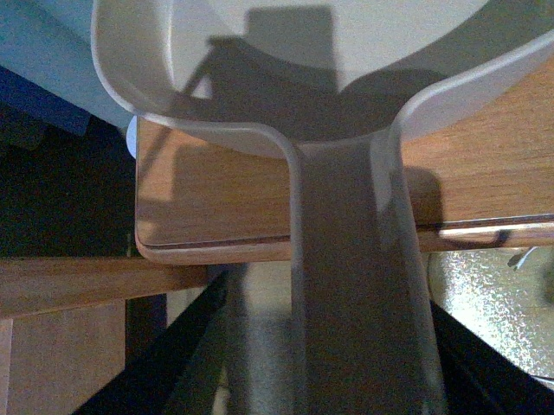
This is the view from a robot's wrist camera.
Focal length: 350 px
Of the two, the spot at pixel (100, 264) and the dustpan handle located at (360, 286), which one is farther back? spot at pixel (100, 264)
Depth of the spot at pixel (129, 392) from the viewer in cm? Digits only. 6.2
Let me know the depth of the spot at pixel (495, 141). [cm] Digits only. 14.2
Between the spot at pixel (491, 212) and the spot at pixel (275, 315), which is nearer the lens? spot at pixel (491, 212)
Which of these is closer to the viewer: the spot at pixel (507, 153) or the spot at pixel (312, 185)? spot at pixel (312, 185)
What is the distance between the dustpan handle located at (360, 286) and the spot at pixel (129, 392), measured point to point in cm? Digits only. 5.5
